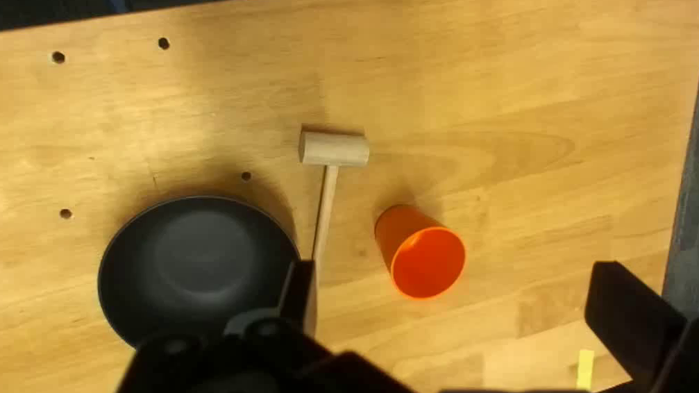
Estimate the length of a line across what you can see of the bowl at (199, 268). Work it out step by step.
Actual size ≈ 16.9 cm
Edge pixels: (98, 284), (295, 249)
Apparent size = sqrt((295 - 98)^2 + (284 - 249)^2) = 200 px
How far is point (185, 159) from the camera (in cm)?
47.1
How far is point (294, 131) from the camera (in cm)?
48.8
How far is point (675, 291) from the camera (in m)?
1.843
